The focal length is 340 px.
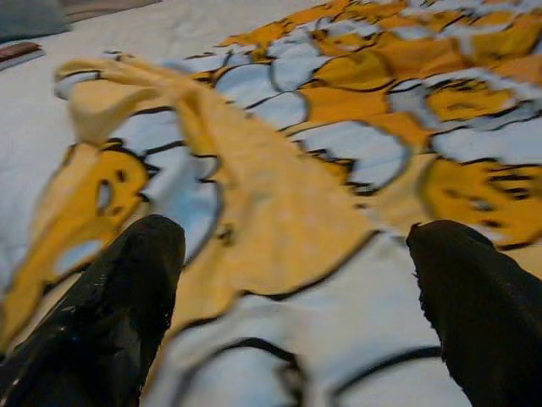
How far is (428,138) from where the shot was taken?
0.382 m

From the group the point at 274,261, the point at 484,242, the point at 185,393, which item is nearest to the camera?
the point at 484,242

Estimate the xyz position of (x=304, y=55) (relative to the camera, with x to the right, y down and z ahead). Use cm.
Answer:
(6.0, -26.2, 62.0)

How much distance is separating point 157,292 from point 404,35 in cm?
76.0

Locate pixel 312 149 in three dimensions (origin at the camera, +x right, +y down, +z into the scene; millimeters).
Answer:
(46, -56, 381)

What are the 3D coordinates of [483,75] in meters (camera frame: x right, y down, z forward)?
(0.319, -0.186, 0.508)

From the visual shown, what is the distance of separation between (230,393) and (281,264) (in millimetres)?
93

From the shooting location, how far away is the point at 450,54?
552 millimetres

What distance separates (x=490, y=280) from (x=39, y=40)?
4.187ft

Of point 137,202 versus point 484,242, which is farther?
point 137,202

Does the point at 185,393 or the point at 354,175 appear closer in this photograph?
the point at 185,393

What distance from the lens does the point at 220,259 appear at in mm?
268

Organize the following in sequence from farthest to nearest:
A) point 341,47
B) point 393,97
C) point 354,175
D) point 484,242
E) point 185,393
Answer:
1. point 341,47
2. point 393,97
3. point 354,175
4. point 185,393
5. point 484,242

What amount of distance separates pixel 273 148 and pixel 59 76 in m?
0.366

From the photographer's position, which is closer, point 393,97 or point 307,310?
point 307,310

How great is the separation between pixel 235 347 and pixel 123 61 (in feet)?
1.411

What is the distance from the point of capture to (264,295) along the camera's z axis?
0.232 metres

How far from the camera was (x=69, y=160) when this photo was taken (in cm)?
38.6

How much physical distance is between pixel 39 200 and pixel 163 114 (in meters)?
0.171

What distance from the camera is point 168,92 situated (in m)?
0.369

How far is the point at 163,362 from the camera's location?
0.205 m

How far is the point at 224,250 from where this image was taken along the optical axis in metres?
0.274

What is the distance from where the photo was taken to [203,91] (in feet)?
1.335
